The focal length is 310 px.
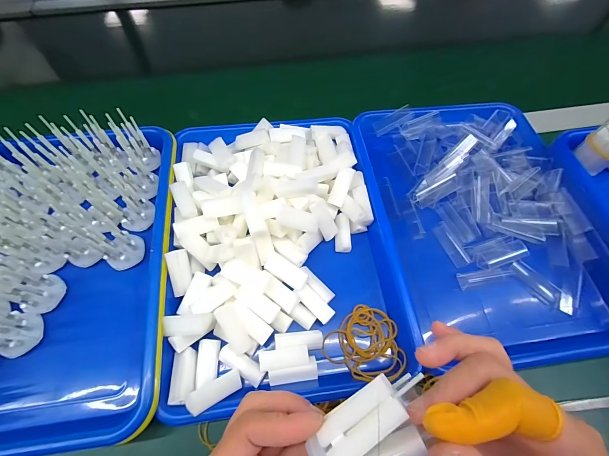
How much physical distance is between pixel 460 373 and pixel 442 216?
0.240m

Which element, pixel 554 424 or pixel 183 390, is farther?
pixel 183 390

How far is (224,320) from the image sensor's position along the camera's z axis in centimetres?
27.9

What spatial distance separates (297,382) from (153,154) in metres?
0.308

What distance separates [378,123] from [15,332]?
0.463 m

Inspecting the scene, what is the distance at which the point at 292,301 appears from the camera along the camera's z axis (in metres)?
0.299

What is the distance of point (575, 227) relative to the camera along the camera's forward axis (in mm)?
354

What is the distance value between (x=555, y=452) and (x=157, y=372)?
0.888ft

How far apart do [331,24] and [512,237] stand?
1873 millimetres

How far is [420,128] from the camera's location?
0.412 metres

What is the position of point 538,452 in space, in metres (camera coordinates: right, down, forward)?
(0.108, 0.103, 0.140)

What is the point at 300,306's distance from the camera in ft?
0.999

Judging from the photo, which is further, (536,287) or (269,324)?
(536,287)

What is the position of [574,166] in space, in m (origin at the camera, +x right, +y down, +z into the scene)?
(0.322, -0.074, 0.364)

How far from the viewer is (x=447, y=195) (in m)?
0.371

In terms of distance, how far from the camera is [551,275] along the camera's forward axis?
33.9 centimetres

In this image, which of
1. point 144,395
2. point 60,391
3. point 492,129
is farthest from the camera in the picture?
point 492,129

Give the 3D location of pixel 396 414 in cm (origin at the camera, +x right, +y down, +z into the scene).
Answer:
(4.5, 9.2, 15.1)

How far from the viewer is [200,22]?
155.4 centimetres

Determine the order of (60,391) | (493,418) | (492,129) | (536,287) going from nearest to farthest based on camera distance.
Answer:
(493,418), (60,391), (536,287), (492,129)

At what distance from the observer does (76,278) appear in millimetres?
319

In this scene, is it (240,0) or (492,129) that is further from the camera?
(240,0)

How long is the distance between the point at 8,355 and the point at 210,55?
175.1 cm
